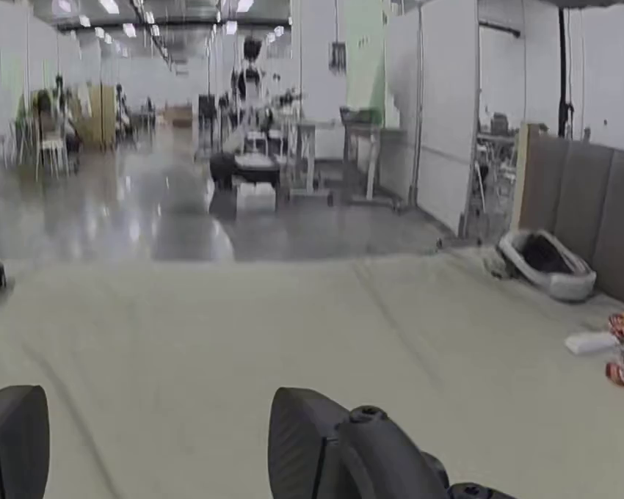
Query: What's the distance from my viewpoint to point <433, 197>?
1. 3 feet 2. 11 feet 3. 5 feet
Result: 2. 11 feet
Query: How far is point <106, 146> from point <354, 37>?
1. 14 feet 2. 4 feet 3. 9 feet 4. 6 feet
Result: 1. 14 feet
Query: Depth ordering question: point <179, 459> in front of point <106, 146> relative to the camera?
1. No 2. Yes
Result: 2. Yes
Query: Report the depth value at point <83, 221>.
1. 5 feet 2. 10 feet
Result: 2. 10 feet
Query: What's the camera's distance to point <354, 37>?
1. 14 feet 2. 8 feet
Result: 1. 14 feet
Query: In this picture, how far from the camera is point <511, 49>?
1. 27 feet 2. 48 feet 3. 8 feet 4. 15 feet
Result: 1. 27 feet
